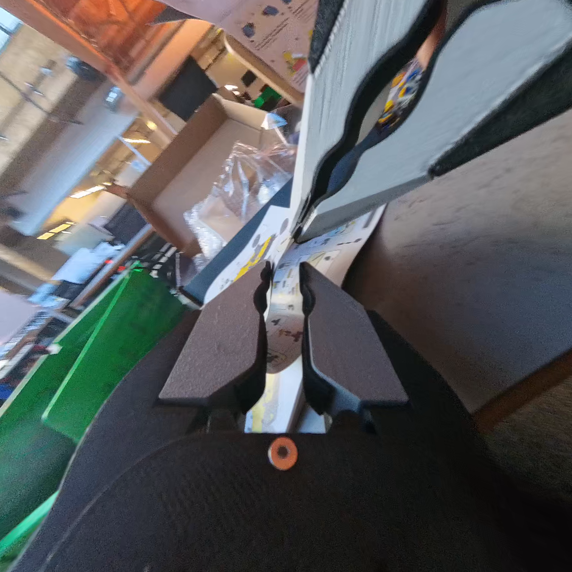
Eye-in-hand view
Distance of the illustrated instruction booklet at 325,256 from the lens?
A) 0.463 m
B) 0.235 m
B
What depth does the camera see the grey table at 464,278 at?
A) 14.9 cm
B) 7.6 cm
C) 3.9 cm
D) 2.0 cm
A
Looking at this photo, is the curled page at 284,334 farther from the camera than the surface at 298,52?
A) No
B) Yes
A
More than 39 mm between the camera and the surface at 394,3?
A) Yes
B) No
A
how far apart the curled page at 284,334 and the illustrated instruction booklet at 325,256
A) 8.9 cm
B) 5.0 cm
A
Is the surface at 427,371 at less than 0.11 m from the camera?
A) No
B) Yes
B
